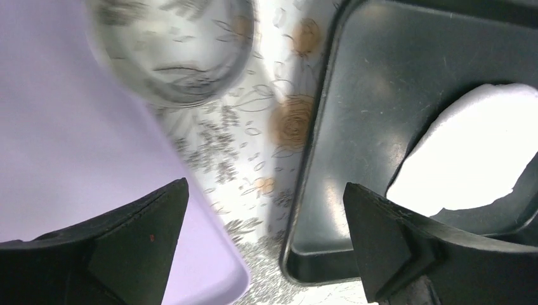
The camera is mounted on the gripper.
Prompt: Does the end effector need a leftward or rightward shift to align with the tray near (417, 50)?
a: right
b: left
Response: a: right

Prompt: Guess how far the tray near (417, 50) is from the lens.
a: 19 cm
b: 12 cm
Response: a: 19 cm

